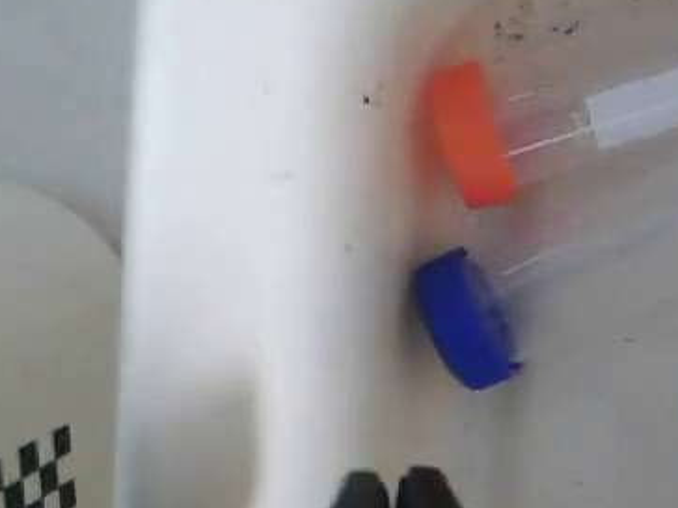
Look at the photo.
- Does dragging the blue cap @ [464, 315] leftward take it away from the middle of the image?
Options: no | yes
- no
- To crop the orange-red cap @ [461, 108] out of the photo while keeping the blue cap @ [464, 315], which edge should you trim from: top or bottom?
Options: top | bottom
- top
